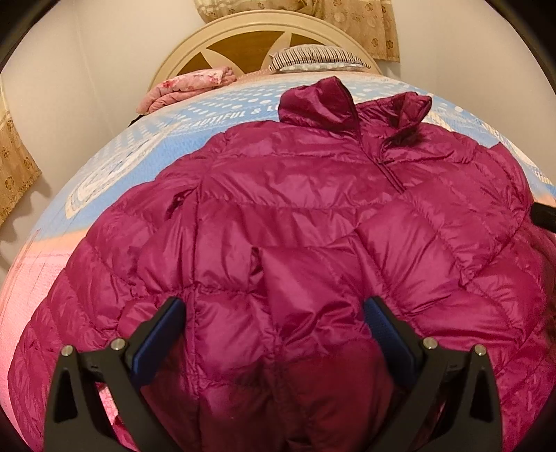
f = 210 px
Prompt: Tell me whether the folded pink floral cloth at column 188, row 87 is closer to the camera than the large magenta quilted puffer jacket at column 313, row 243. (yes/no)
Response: No.

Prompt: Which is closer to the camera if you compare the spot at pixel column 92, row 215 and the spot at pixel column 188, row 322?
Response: Going with the spot at pixel column 188, row 322.

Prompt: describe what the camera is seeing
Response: A magenta quilted puffer jacket is spread out on a bed with a wooden headboard, with black gripper fingers in the foreground.

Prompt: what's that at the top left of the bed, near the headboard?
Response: It's a folded pink patterned cloth.

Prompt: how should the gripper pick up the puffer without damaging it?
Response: Pinch a thick fold of fabric gently and lift slowly so the thin shell doesn't snag or tear.

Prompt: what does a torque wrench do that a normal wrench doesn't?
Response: It lets you tighten a fastener to a specific torque.

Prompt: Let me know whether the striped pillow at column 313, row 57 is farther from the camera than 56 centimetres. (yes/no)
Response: Yes.

